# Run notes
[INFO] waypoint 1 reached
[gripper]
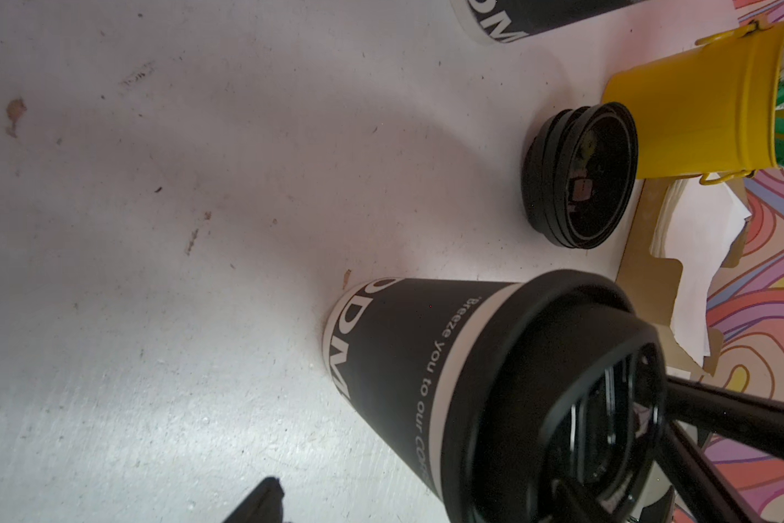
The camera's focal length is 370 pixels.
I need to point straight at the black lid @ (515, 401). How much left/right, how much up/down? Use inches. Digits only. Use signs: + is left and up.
-1.0, 0.8

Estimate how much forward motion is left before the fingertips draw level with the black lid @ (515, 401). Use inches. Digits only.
0.5

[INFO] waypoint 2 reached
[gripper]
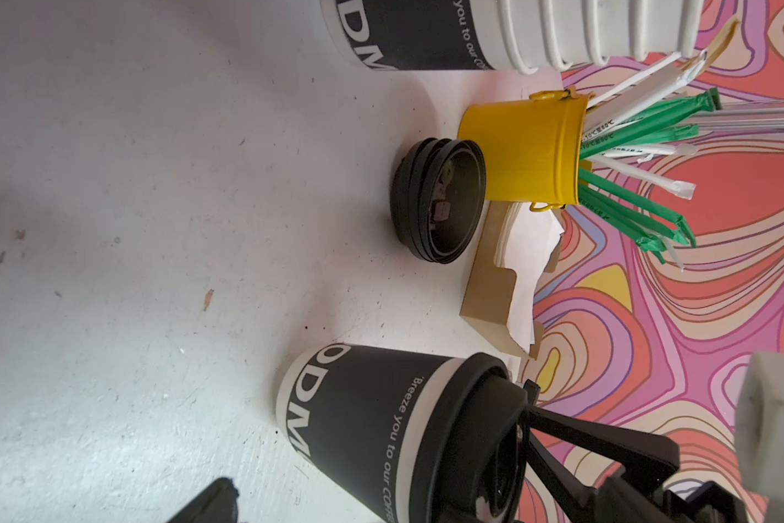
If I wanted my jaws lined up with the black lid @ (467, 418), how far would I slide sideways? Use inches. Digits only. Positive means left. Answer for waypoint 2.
-0.9

